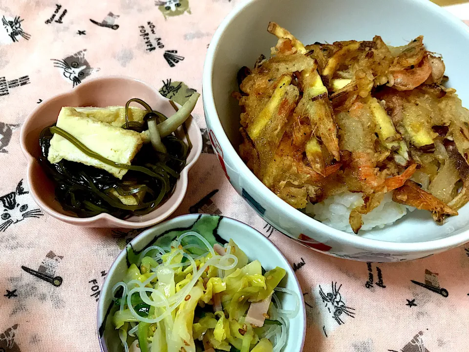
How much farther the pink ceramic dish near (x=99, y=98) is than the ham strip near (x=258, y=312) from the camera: 5.2 centimetres.
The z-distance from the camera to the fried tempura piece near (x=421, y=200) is 24.3 centimetres.
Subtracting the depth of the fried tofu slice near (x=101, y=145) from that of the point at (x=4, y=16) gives 6.1 centimetres.
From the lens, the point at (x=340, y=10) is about 28.2 centimetres away.
